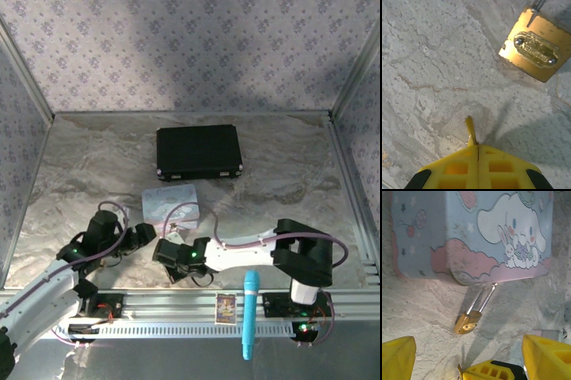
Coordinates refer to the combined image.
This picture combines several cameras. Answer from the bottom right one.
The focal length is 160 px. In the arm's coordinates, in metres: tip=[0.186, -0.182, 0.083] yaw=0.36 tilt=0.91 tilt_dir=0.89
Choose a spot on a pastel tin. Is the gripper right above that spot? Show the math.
Pastel tin: at (471, 230)
Going straight down, the gripper lands at: (409, 322)
Gap right in the picture ≈ -0.001 m
Gap up in the picture ≈ 0.066 m
Picture right, in the arm's axes = (cos(yaw), sin(yaw)) = (cos(0.36), sin(0.36)) = (0.936, 0.352)
Picture up, in the arm's axes = (-sin(yaw), cos(yaw)) = (-0.352, 0.936)
Move = gap right · picture right + gap up · picture up = -0.001 · (0.936, 0.352) + 0.066 · (-0.352, 0.936) = (-0.024, 0.061) m
New position = tip + move = (0.186, -0.182) + (-0.024, 0.061) = (0.162, -0.121) m
Distance to move = √((-0.024)² + 0.061²) = 0.066 m
Lined up (within 0.02 m)? 0.066 ≥ 0.02, so no
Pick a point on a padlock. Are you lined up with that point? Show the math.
Padlock: at (467, 323)
Going straight down, the gripper lands at: (409, 322)
Gap right in the picture ≈ 0.057 m
Gap up in the picture ≈ -0.010 m
Picture right, in the arm's axes = (cos(yaw), sin(yaw)) = (cos(0.36), sin(0.36)) = (0.936, 0.352)
Picture up, in the arm's axes = (-sin(yaw), cos(yaw)) = (-0.352, 0.936)
Move = gap right · picture right + gap up · picture up = 0.057 · (0.936, 0.352) + (-0.010) · (-0.352, 0.936) = (0.057, 0.011) m
New position = tip + move = (0.186, -0.182) + (0.057, 0.011) = (0.243, -0.171) m
Distance to move = √(0.057² + 0.011²) = 0.058 m
Lined up (within 0.02 m)? 0.058 ≥ 0.02, so no
